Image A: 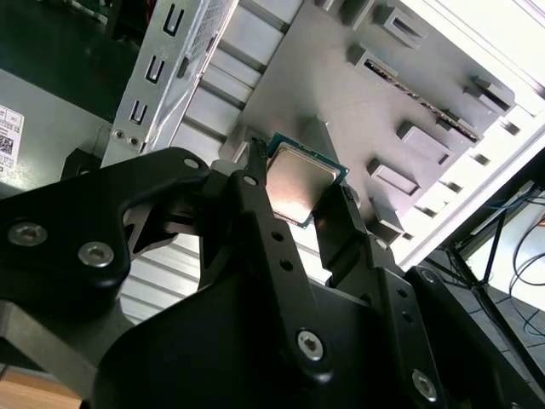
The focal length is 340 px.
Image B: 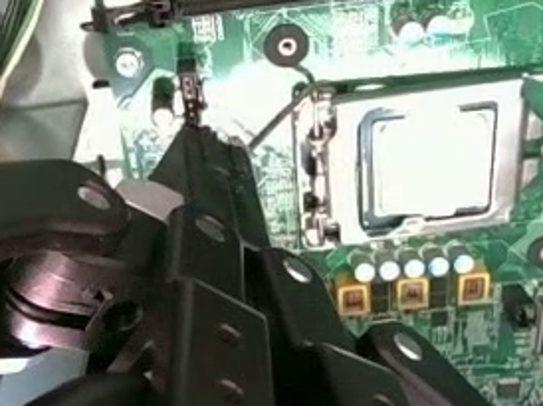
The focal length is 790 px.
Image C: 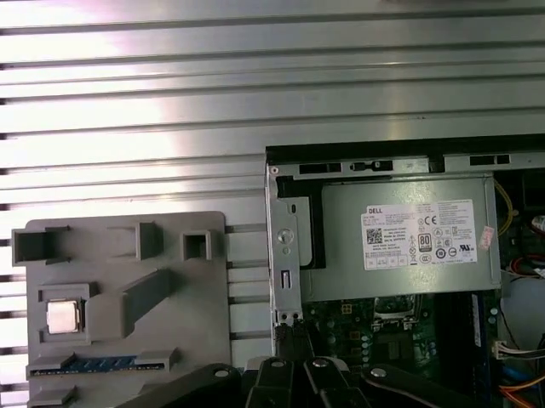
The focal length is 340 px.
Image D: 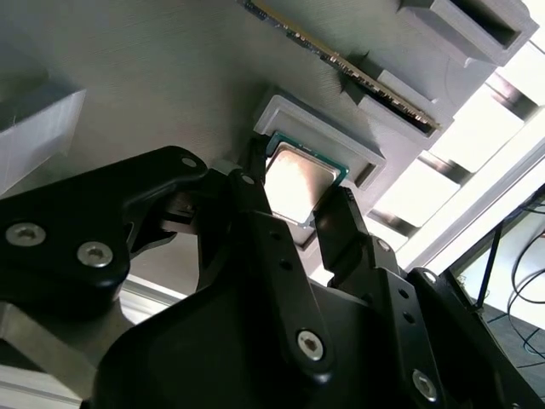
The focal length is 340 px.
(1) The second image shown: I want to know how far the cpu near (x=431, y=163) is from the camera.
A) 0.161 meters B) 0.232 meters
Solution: B
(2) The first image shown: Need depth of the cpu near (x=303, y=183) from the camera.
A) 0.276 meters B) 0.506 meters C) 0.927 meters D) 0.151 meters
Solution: D
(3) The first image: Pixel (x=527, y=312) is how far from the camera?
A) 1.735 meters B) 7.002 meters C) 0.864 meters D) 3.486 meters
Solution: A
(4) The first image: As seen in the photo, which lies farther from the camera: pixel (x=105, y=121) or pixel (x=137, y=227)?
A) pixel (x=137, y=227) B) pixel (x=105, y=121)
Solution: B
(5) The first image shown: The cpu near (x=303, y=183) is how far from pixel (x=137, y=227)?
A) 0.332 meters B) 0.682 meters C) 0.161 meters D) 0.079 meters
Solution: D
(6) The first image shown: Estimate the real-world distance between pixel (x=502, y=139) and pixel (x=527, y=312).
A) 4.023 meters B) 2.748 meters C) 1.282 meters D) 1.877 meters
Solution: D
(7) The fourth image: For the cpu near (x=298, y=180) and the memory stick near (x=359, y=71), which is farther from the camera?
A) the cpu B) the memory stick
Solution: A
